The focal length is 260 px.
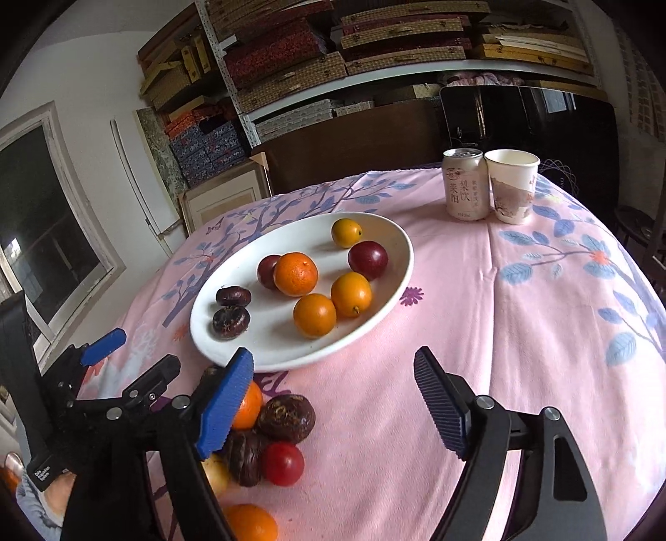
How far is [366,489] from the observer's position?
0.119 meters

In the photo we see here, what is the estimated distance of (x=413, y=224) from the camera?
335mm

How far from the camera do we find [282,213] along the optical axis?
1.705ft

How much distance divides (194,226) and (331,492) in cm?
158.5

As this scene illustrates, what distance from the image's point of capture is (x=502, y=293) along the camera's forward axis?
7.72 inches

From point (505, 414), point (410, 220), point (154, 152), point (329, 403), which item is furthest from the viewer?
point (154, 152)

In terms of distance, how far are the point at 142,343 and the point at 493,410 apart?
0.440m

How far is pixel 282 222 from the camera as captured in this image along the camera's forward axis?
1.615ft

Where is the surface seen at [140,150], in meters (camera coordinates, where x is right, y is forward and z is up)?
(-1.148, 1.025, 0.788)

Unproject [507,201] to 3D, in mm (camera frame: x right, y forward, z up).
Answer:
(209, 249, 100)

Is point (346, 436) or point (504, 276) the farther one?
point (504, 276)

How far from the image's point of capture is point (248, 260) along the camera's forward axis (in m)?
0.354

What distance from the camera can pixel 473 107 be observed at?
714mm

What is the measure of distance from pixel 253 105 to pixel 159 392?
4.231ft

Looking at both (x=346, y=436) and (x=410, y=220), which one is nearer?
(x=346, y=436)

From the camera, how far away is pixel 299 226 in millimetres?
370

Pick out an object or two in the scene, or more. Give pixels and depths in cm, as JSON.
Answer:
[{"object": "mandarin", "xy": [296, 274], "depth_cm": 25.4}, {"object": "paper cup", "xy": [512, 187], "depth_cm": 23.1}, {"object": "drink can", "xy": [464, 185], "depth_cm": 27.3}, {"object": "white plate", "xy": [267, 333], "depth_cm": 24.4}]

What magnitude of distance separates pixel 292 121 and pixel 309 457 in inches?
50.76
